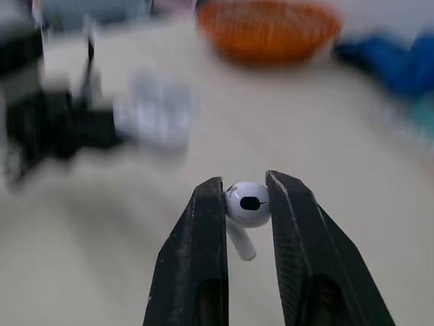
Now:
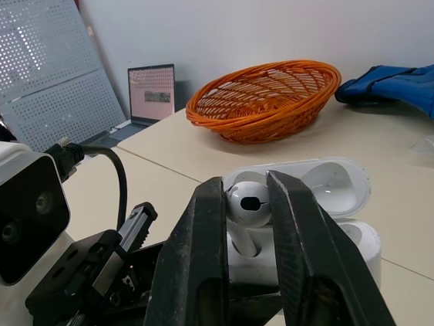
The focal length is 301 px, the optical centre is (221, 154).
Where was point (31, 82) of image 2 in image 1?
out of view
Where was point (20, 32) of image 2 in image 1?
out of view
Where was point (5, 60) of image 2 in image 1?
out of view
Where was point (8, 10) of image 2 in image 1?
out of view
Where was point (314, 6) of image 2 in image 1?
out of view
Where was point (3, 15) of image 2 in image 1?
out of view
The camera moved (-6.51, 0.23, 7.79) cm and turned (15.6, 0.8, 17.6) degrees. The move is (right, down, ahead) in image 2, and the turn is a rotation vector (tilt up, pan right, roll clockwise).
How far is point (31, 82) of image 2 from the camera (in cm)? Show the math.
In image 1: out of view, so can't triangulate
Estimated depth ~ 125.4 cm
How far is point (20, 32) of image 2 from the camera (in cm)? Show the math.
In image 1: out of view, so can't triangulate
Estimated depth ~ 119.1 cm
